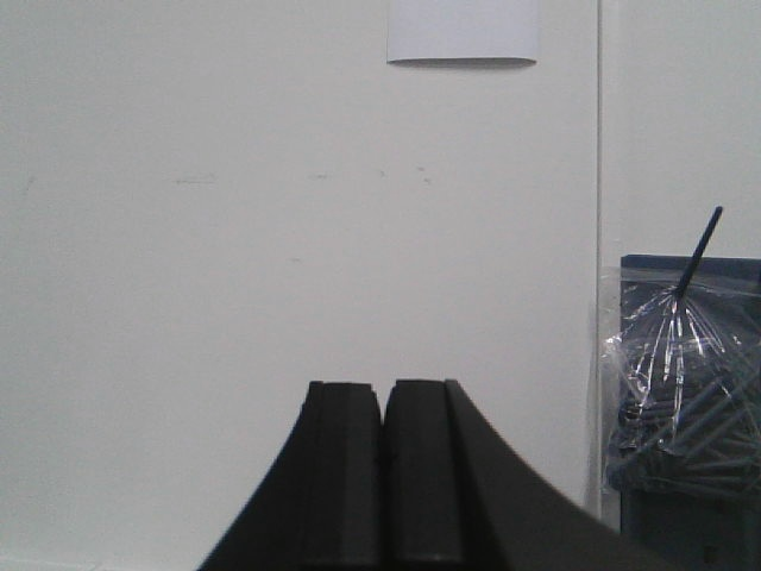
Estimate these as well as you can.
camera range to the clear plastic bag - 0.679 m.
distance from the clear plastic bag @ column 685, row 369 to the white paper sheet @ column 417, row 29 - 0.554 m.
